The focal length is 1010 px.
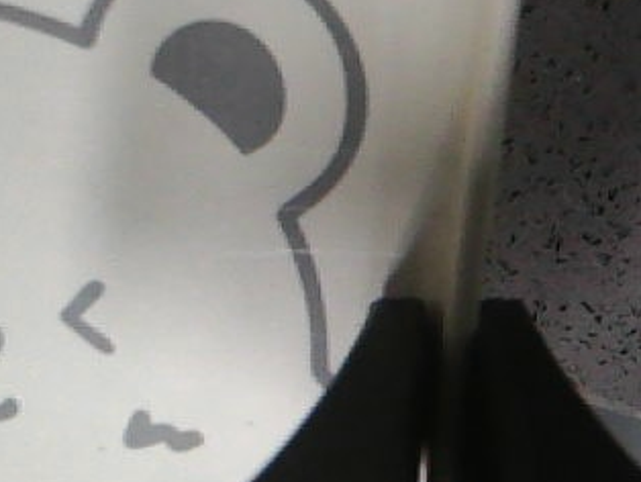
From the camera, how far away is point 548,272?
0.208 metres

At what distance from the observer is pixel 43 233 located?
13.9cm

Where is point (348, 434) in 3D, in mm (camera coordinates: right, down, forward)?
(3, 16, 88)

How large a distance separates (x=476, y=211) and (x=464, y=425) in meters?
0.027

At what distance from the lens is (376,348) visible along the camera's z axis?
4.06 inches

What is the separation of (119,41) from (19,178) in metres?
0.024

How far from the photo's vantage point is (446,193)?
4.86 inches

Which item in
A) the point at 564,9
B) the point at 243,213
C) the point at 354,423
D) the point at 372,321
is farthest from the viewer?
the point at 564,9

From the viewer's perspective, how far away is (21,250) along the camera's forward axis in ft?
0.463

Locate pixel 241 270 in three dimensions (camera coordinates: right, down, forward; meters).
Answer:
(-0.010, 0.004, 0.133)

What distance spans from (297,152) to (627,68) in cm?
9.6

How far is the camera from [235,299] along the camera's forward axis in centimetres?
13.5

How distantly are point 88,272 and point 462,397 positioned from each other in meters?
0.056

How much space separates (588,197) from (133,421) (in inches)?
4.05

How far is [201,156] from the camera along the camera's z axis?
13.0cm

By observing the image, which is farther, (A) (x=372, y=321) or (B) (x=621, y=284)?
(B) (x=621, y=284)

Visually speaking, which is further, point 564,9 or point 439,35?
point 564,9

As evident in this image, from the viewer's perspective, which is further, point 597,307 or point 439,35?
point 597,307

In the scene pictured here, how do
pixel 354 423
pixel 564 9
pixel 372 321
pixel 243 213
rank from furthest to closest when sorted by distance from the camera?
1. pixel 564 9
2. pixel 243 213
3. pixel 372 321
4. pixel 354 423

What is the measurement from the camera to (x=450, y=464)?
0.113m

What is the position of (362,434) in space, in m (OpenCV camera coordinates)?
(0.004, 0.016, 0.088)

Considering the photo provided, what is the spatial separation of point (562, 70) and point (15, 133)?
110mm

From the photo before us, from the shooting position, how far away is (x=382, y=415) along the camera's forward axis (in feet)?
0.297
